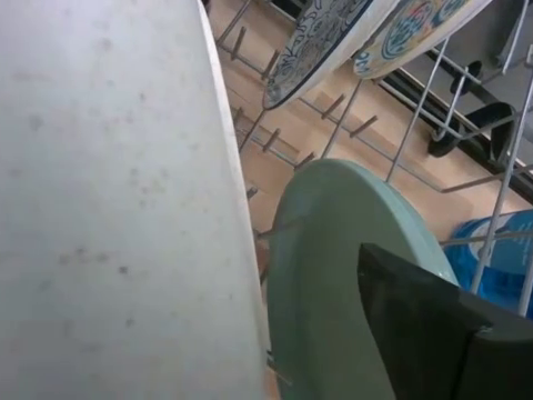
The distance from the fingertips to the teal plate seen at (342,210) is 2.9 inches.
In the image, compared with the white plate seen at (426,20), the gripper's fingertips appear lower.
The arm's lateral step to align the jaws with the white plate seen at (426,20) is 3.9 inches to the right.
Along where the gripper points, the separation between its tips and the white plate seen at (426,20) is 6.8 inches.
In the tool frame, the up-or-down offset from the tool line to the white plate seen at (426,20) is 3.3 inches up.
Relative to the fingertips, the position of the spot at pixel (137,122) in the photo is higher.
